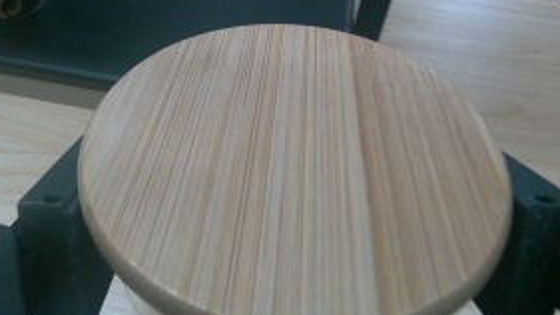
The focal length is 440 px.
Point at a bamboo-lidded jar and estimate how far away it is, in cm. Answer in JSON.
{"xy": [295, 188], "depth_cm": 6.7}
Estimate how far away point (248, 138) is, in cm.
7.5
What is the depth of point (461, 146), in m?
0.074
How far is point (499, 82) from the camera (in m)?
0.307
